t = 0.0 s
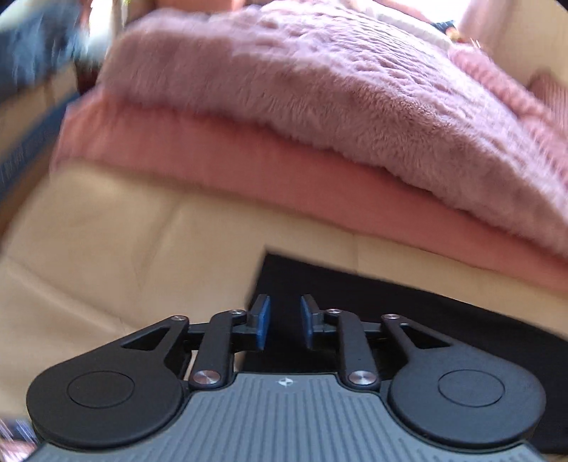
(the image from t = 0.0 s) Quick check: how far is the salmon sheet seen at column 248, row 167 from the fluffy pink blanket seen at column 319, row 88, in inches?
5.0 inches
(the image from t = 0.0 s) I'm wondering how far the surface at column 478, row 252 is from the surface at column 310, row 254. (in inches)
10.5 inches
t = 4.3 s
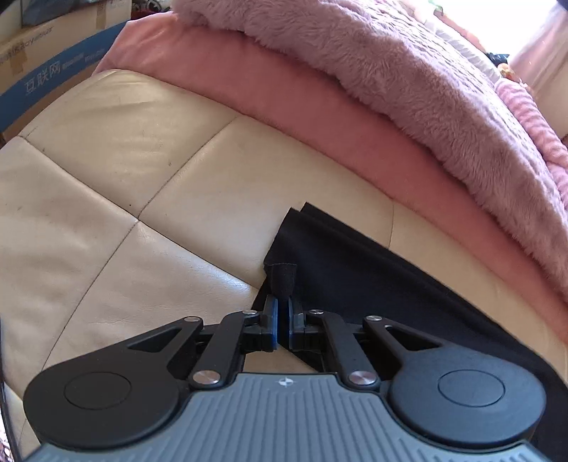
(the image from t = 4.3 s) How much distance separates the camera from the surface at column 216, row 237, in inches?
7.8 inches
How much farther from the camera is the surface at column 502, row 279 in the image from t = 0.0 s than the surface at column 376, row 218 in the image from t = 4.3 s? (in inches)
1.7 inches
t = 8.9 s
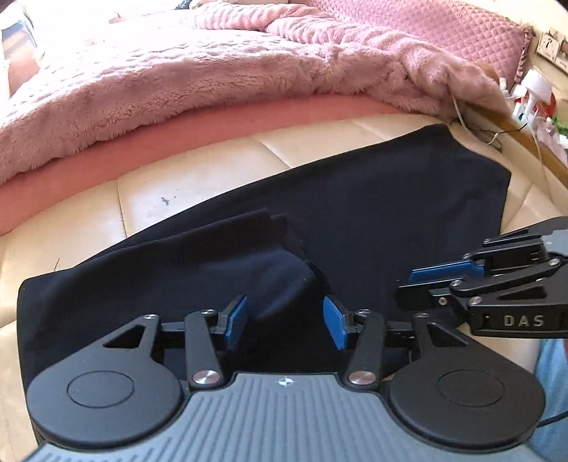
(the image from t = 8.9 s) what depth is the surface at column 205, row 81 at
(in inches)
13.5 inches
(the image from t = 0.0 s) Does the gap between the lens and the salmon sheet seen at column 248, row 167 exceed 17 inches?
No
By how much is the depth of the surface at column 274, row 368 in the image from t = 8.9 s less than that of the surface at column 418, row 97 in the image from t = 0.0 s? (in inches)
5.0 inches
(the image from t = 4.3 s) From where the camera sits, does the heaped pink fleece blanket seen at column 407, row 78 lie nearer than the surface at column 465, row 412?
No
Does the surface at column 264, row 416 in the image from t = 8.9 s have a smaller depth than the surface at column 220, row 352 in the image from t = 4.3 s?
Yes
